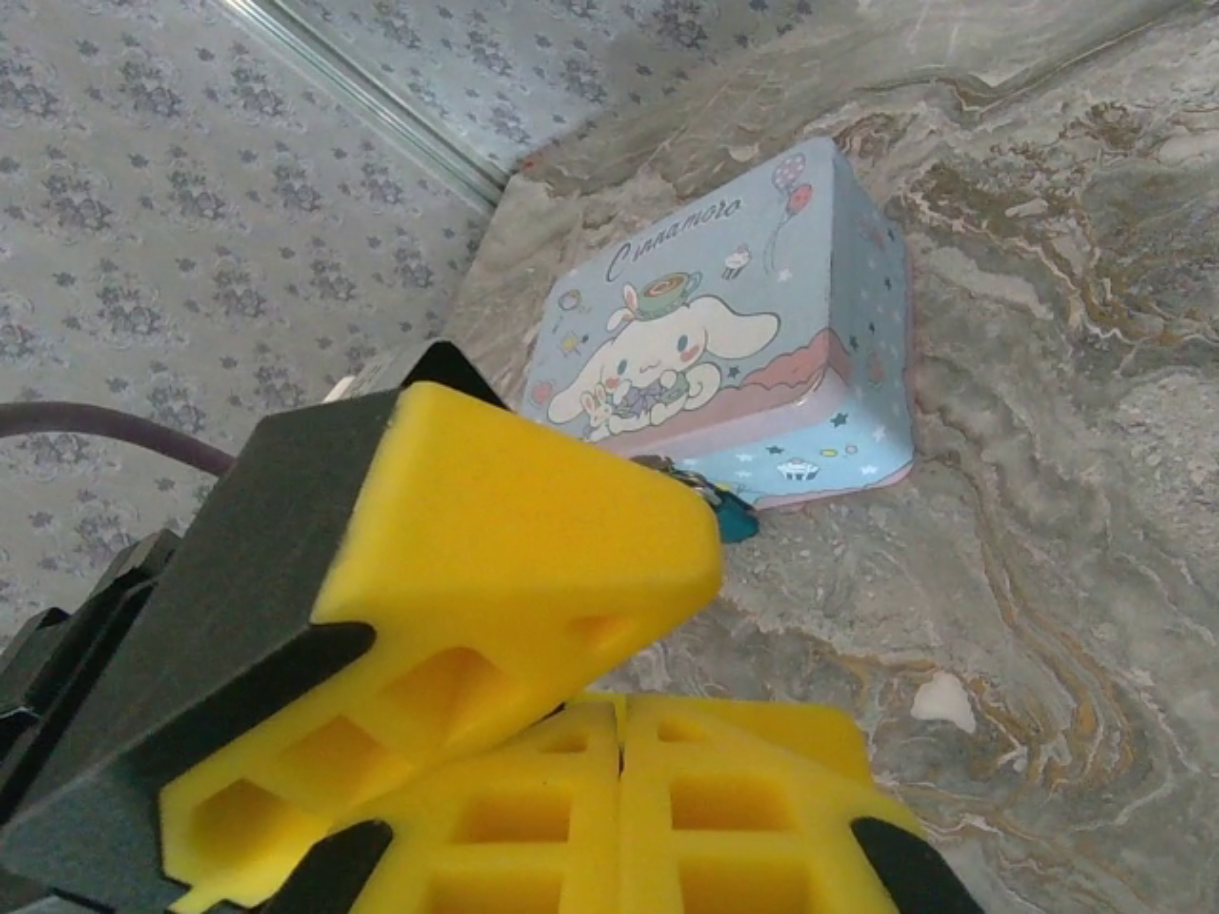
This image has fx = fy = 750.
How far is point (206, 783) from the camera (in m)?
0.064
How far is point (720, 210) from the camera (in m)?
0.324
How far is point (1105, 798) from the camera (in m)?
0.205
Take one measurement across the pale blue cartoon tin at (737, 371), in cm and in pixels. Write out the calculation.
Real span ~ 14.6 cm
Endpoints: (657, 223), (805, 498)
Span in pixels = sqrt((805 - 657)**2 + (498 - 223)**2) = 312 px
